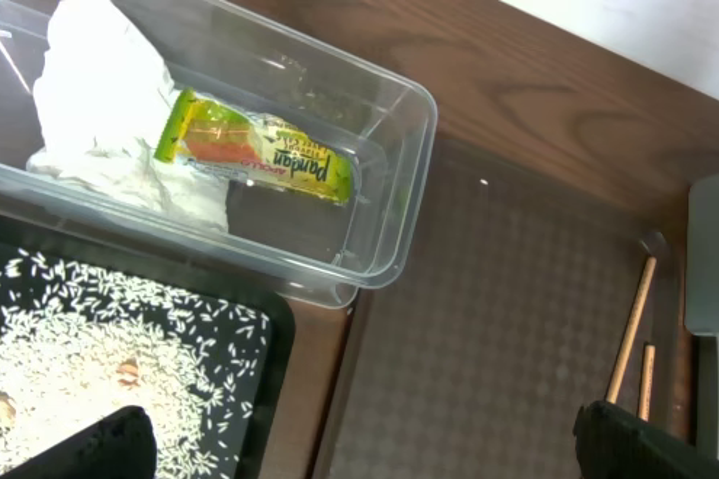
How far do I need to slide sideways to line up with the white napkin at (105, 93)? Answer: left 0.164 meters
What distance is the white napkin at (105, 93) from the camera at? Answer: 0.299 meters
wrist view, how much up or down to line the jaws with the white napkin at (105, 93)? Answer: up 0.038 meters
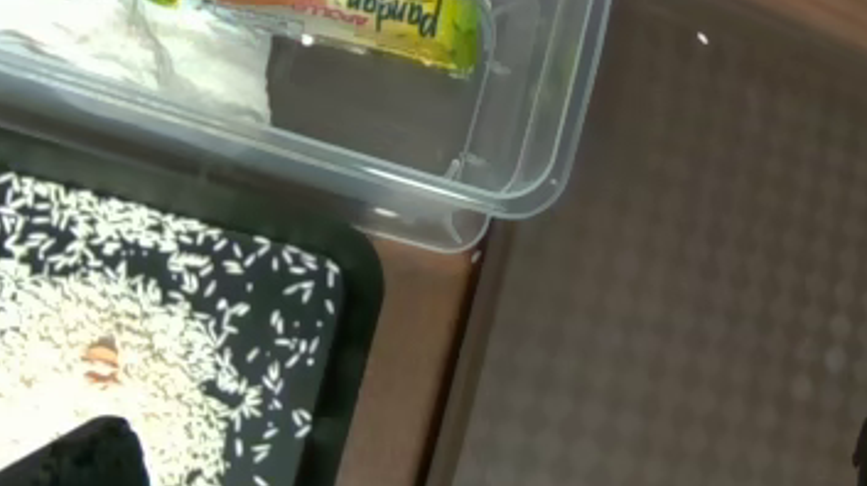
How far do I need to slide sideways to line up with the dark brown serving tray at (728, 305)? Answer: right 0.113 meters
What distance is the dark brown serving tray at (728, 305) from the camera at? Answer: 0.391 meters
